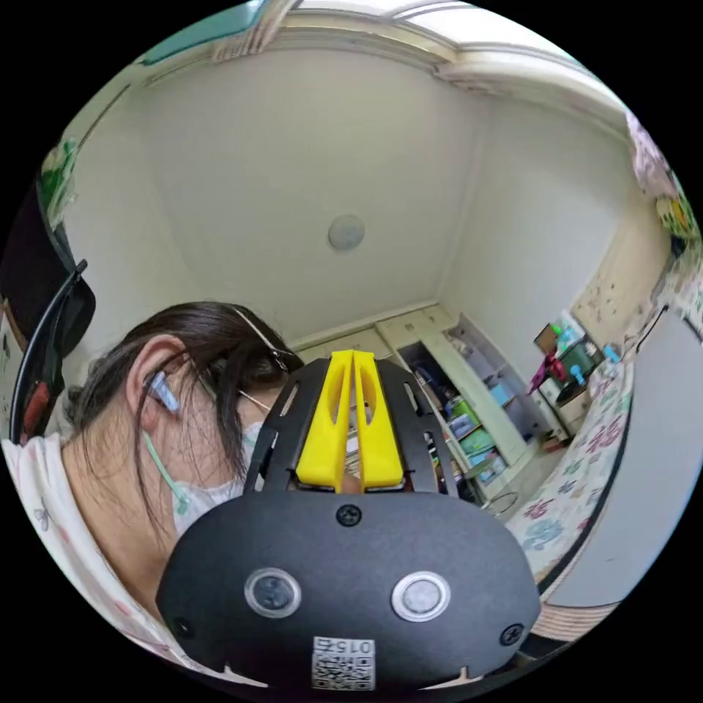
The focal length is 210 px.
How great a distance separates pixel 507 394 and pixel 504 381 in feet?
0.822

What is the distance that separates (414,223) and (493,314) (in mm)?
2134

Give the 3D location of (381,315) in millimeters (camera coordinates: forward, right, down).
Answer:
(4175, 644, -893)

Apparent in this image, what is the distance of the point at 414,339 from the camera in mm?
3899

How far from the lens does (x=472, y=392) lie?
3.203 metres

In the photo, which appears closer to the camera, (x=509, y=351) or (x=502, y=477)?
(x=502, y=477)

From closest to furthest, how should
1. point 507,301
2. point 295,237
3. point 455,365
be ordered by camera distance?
point 295,237
point 507,301
point 455,365

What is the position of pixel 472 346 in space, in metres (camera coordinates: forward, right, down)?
(3.900, 2.558, -0.266)

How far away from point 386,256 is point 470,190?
6.364 ft

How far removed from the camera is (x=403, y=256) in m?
2.855

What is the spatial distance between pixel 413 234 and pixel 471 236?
139.5 centimetres

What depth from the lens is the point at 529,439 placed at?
2.738 meters

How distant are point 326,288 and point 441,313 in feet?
9.002

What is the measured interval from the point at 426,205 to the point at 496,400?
3457 mm

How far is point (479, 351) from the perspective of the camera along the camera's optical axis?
3.779m

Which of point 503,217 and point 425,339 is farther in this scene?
point 425,339

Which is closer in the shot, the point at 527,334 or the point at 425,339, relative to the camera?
the point at 527,334

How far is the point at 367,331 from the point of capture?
4196mm

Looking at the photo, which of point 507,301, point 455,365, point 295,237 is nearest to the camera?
point 295,237

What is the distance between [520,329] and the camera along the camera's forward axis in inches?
108.13

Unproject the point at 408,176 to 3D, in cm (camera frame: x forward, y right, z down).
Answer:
(198.4, 73.7, -231.6)

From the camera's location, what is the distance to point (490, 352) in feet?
11.527

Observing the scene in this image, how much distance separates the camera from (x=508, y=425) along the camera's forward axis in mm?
2806
